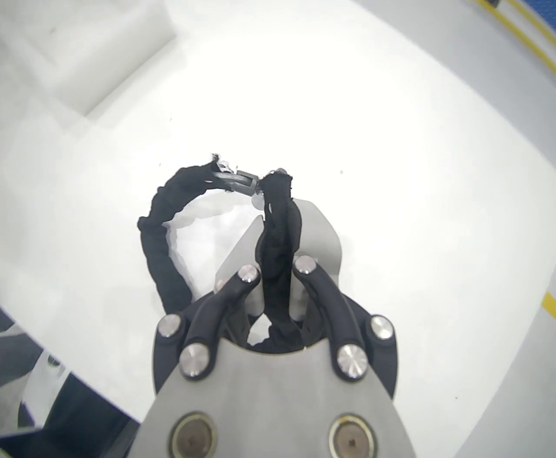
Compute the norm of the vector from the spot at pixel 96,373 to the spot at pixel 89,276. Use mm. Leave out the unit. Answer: 109
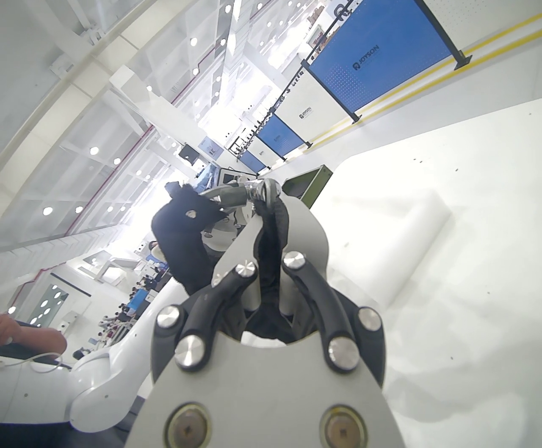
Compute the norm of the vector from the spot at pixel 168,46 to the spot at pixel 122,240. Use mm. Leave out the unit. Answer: 5443
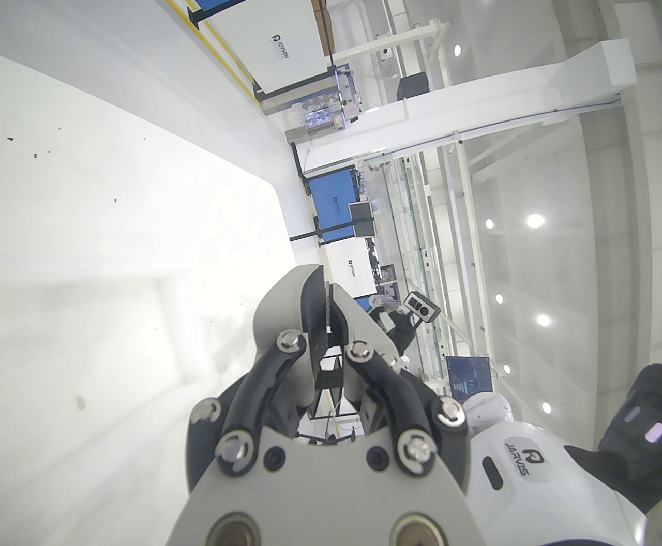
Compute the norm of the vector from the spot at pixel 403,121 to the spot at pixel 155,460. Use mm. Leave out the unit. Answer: 4681
